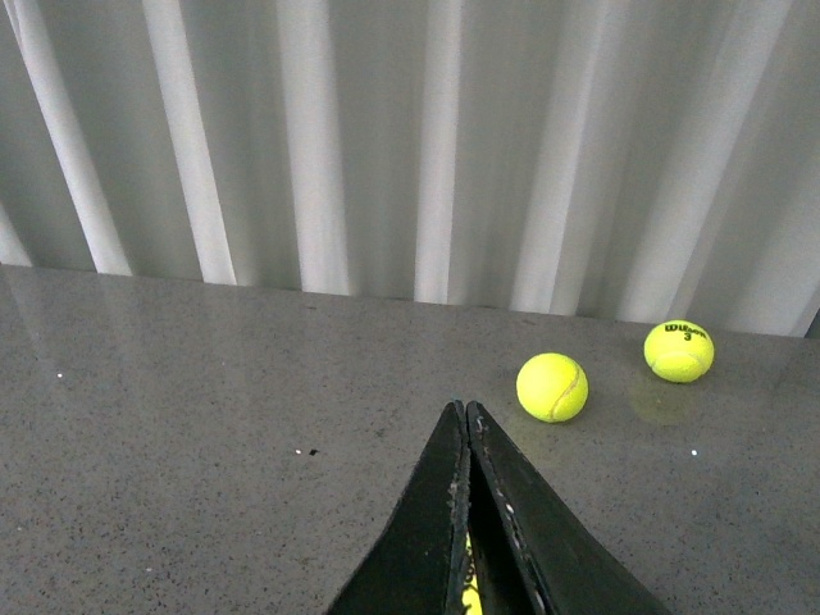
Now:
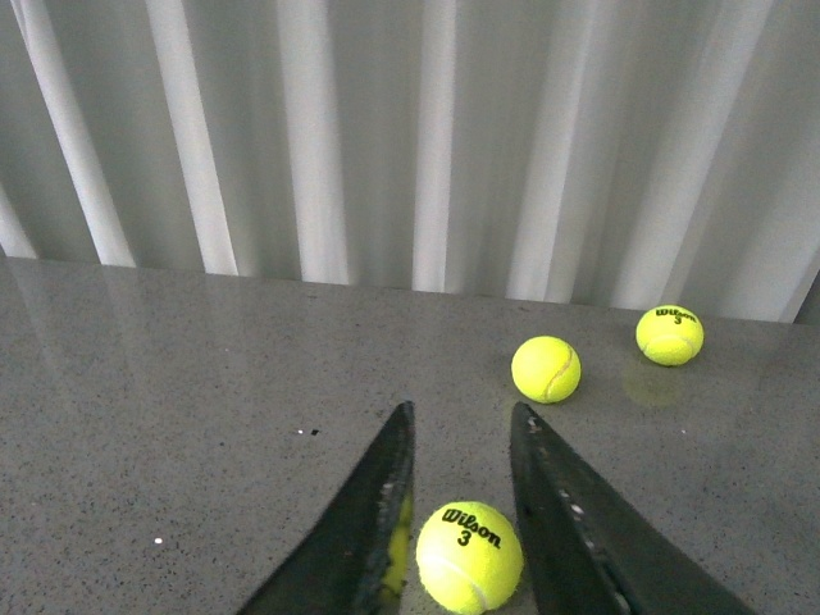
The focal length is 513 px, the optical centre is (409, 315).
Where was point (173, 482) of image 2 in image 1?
[166, 505]
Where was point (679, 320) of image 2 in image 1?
[689, 337]
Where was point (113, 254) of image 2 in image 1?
[109, 262]
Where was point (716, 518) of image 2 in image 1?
[730, 547]
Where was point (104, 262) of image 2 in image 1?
[100, 270]
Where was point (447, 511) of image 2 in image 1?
hidden
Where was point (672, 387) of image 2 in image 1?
[681, 405]
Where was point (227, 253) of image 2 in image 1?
[225, 262]
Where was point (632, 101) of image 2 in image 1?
[641, 111]
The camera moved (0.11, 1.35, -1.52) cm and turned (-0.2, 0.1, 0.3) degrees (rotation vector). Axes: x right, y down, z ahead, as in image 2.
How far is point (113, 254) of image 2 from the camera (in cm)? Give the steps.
In image 1: (109, 262)
Lens distortion: small
Without the rotation = (109, 262) rotated by (0.2, -0.1, -0.3) degrees = (107, 262)
Shift in y = 262 − 254 = 8 px, too small to triangulate
Depth by eye ≈ 75.0 cm
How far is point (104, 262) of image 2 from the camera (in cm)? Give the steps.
In image 1: (100, 270)
Lens distortion: small
Without the rotation = (100, 270) rotated by (0.2, -0.1, -0.3) degrees = (98, 270)
Shift in y = 270 − 262 = 8 px, too small to triangulate
Depth by eye ≈ 75.7 cm
